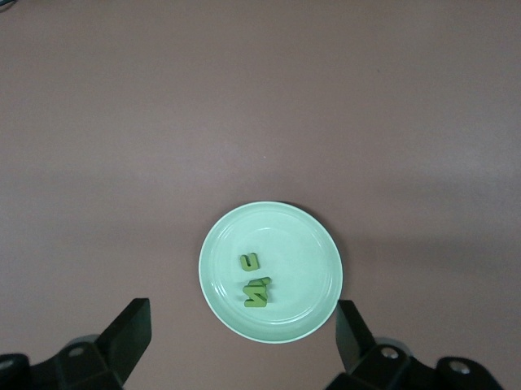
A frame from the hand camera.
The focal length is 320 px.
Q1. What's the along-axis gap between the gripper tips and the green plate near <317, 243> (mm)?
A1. 271mm

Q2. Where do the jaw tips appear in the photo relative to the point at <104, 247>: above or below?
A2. below

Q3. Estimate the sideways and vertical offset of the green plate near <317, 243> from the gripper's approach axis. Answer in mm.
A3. right 84mm; down 24mm

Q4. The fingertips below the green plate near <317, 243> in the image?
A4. yes

